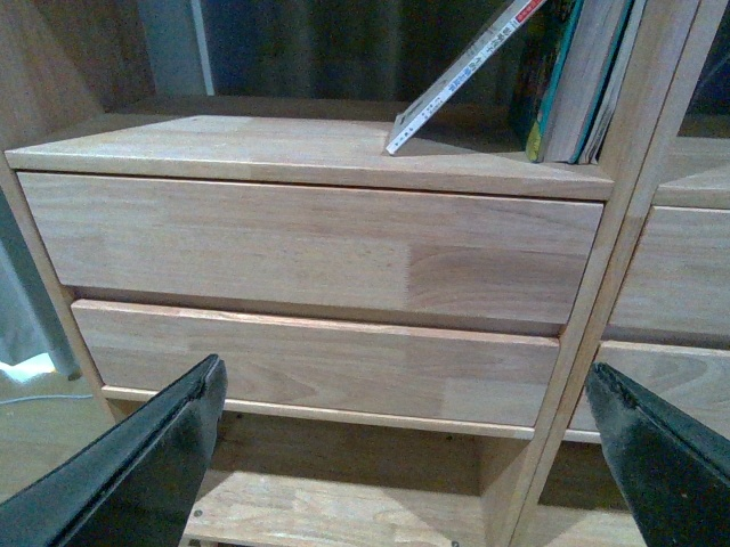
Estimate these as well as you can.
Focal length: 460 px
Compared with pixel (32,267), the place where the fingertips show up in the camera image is lower.
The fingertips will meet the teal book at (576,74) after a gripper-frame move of 17 cm right, 3 cm up and 33 cm forward.
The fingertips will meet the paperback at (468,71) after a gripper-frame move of 8 cm right, 3 cm up and 33 cm forward.
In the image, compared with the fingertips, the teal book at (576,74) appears higher.
